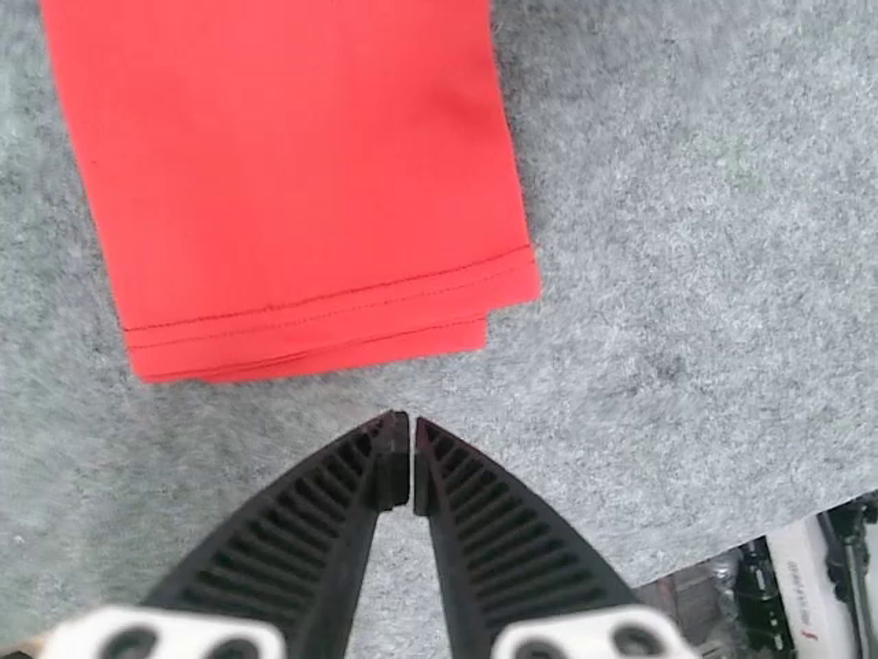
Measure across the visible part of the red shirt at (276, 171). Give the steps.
True size ≈ 14.8 cm
Opposite edges: (89, 201), (511, 135)
Size in pixels = √((511 - 89)² + (201 - 135)²) = 427 px
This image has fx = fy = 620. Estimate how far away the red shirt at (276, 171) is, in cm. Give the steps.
Distance = focal length · true size / size in pixels = 620 · 14.8 / 427 = 21.5 cm
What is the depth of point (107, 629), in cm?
7.0
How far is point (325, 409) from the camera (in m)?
0.262
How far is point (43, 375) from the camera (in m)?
0.242
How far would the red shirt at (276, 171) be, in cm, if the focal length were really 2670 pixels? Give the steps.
Distance = focal length · true size / size in pixels = 2670 · 14.8 / 427 = 92.5 cm
